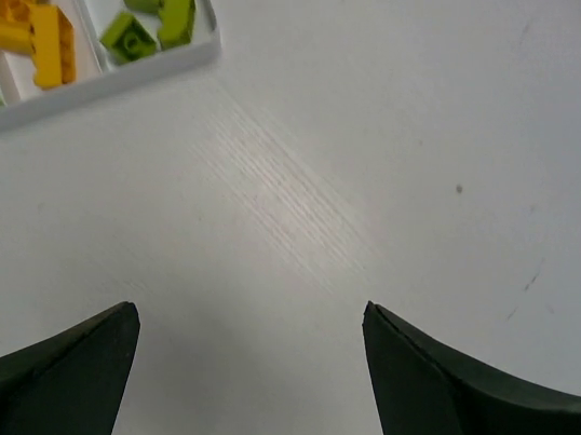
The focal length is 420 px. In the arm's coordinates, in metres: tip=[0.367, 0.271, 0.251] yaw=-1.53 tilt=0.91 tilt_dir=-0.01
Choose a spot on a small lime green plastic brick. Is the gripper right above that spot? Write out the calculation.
Small lime green plastic brick: pixel (124, 38)
Where the gripper would land: (246, 290)
Gap right in the image ≈ -0.100 m
Gap up in the image ≈ 0.203 m
Image right, in the arm's axes = (cos(yaw), sin(yaw)) = (cos(-1.53), sin(-1.53)) = (0.041, -0.999)
Image up, in the arm's axes = (-sin(yaw), cos(yaw)) = (0.999, 0.041)
Move = gap right × image right + gap up × image up = -0.100 × (0.041, -0.999) + 0.203 × (0.999, 0.041) = (0.199, 0.108) m
Goal = tip + move = (0.367, 0.271) + (0.199, 0.108) = (0.566, 0.379) m
Length of the move = √(0.199² + 0.108²) = 0.226 m
Lined up (within 0.02 m)? 0.226 ≥ 0.02, so no
